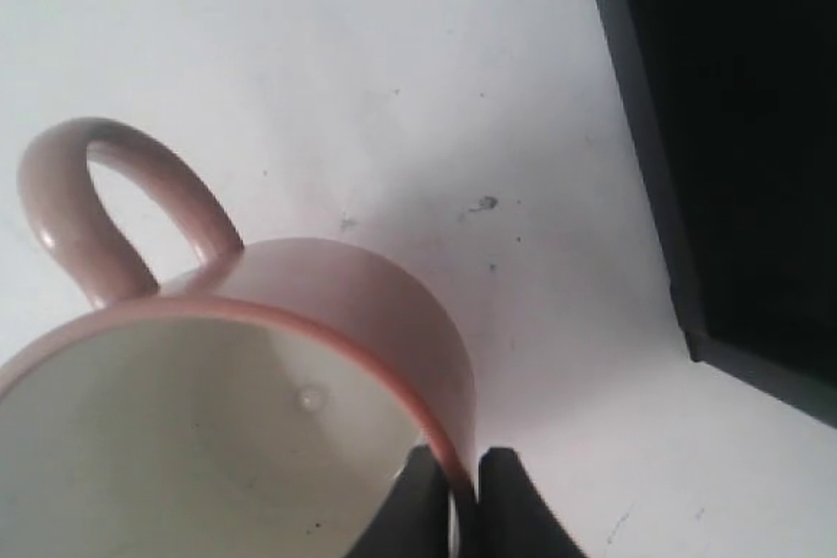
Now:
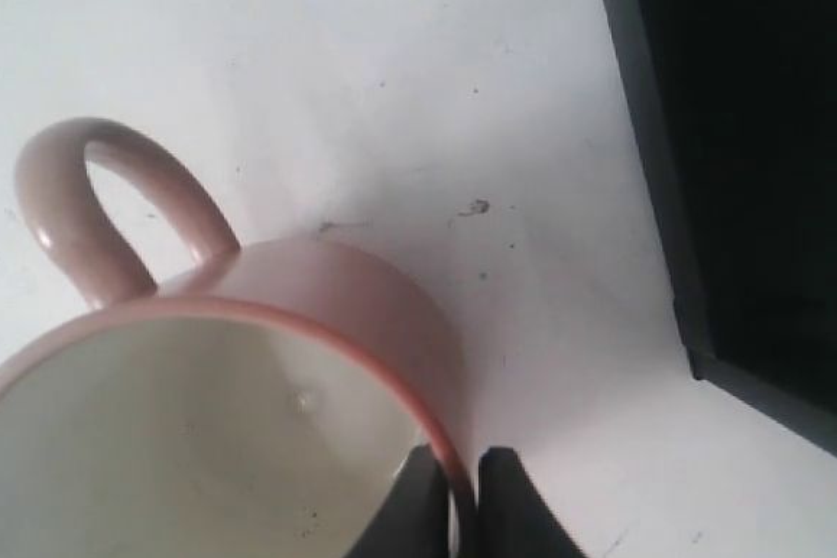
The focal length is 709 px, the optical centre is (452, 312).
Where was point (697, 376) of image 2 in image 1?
[695, 358]
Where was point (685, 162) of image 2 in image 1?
[677, 155]
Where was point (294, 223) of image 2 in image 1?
[314, 221]
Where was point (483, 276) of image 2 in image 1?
[491, 267]
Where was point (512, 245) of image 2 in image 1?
[518, 237]
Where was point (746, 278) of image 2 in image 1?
[737, 262]
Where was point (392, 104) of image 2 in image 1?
[404, 109]
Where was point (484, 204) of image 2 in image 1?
[493, 200]
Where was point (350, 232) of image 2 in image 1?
[367, 228]
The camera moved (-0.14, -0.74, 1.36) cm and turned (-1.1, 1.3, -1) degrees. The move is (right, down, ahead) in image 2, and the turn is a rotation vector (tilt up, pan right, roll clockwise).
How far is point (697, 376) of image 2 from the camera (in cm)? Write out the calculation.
In image 1: (695, 358)
Lens distortion: small
With the camera's turn undone = (695, 358) rotated by (1.1, -1.3, 1) degrees = (676, 348)
Shift in y = 348 - 376 = -28 px
Pixels from centre = 348 - 312 = 36 px
Depth = (focal length * move down - pixels from centre * move ahead) / shift = (709 * (-0.74) - 36 * 1.36) / (-28) = (-524.66 - 48.96) / (-28) = -573.62 / (-28) = 20.5 cm
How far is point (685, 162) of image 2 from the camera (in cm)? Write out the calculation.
In image 1: (677, 155)
Lens distortion: small
With the camera's turn undone = (677, 155) rotated by (1.1, -1.3, 1) degrees = (663, 146)
Shift in x = 663 - 685 = -22 px
Pixels from centre = 663 - 452 = 211 px
Depth = (focal length * move right - pixels from centre * move ahead) / shift = (709 * (-0.14) - 211 * 1.36) / (-22) = (-99.26 - 286.96) / (-22) = -386.22 / (-22) = 17.6 cm
